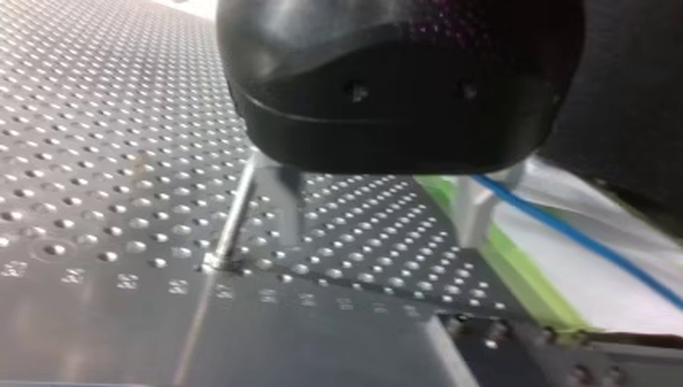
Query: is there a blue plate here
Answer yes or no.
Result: No
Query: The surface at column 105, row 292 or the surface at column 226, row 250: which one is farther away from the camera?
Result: The surface at column 226, row 250
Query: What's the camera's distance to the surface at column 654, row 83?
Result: 28.2 in
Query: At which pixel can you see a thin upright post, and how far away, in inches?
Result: column 234, row 212, 8.9 in
